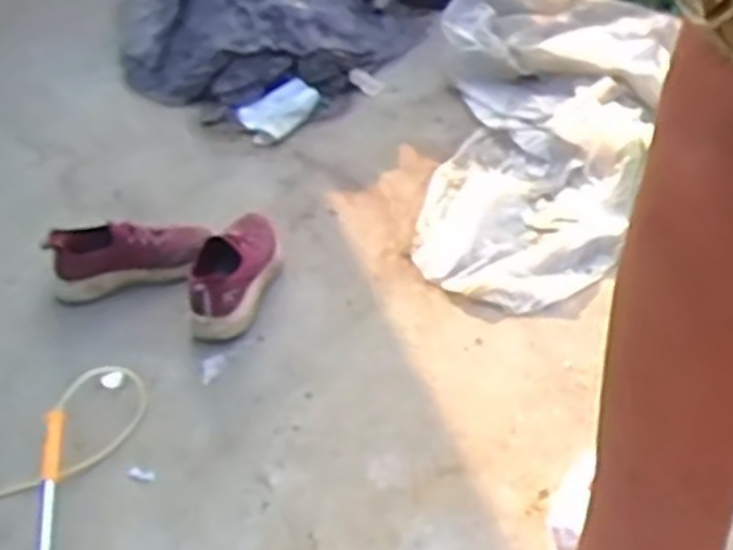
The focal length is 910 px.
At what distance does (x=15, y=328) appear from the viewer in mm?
1474

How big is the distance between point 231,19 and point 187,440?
3.495ft

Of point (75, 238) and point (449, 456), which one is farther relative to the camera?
point (75, 238)

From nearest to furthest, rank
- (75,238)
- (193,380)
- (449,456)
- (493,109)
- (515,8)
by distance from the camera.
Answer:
(449,456), (193,380), (75,238), (493,109), (515,8)

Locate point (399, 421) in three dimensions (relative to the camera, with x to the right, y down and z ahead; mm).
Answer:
(44, 197, 1223)

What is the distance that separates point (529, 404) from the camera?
1.204 meters

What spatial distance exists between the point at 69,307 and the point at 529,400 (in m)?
0.754

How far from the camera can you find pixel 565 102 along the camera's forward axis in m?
1.668

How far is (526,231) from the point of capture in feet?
4.927

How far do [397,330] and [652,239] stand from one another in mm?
1046

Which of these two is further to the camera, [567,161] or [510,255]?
[567,161]

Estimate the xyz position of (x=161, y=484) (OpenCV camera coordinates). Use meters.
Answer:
(-0.264, 0.269, 1.181)

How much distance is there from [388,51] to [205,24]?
39.8 cm

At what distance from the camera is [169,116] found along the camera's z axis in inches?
75.17

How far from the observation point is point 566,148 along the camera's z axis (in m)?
1.594

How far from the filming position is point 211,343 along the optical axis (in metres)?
1.362

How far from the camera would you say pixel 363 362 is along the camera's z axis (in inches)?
52.18

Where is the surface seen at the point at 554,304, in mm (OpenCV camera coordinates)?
(278, 44, 1340)

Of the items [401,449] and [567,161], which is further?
[567,161]

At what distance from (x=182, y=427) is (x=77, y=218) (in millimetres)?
618

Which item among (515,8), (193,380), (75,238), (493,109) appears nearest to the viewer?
(193,380)

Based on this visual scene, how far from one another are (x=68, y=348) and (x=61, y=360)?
0.072ft

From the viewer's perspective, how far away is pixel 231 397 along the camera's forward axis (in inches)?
50.99
